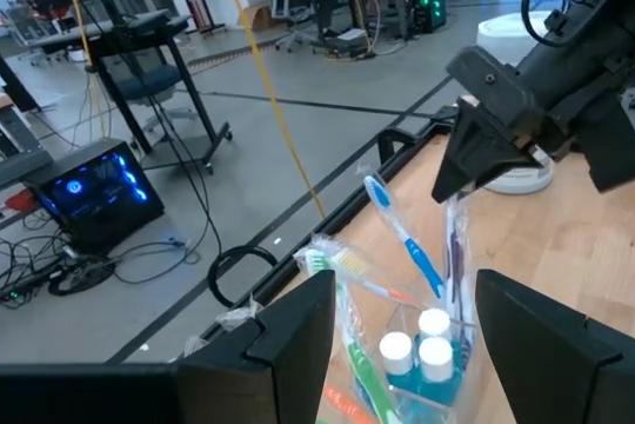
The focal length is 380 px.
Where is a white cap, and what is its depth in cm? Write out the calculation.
Position in the image: (434, 349)
Opposite edges: (434, 337), (438, 382)
Size in the image = sqrt((438 - 434)**2 + (382 - 337)**2) = 45 px
Actual size ~ 3.0 cm
Distance from the camera = focal length * actual size / size in the image = 380 * 3.0 / 45 = 25.3 cm
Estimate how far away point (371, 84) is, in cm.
354.6
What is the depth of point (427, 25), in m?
4.503
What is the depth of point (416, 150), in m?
0.657
